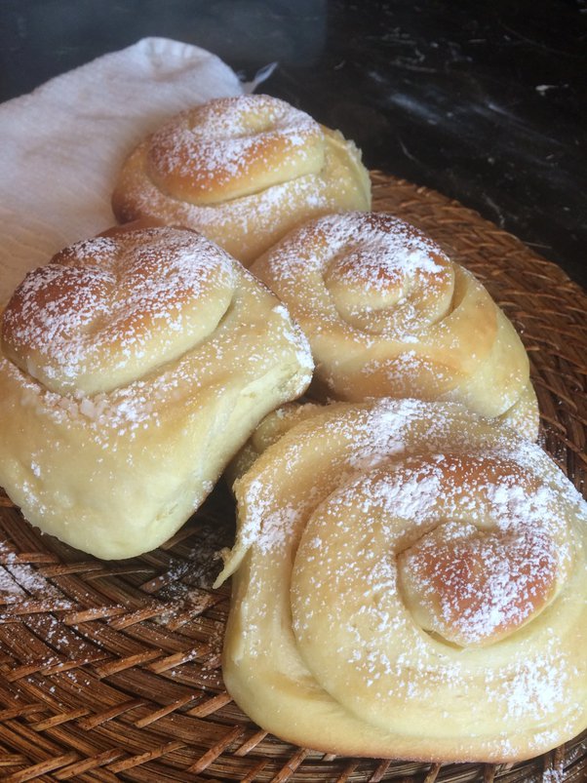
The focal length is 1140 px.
Quick one: depth of the baked pastry at pixel (397, 319)?
0.358m
Could you tell me how long the baked pastry at pixel (397, 319) is in the real world?
0.098m
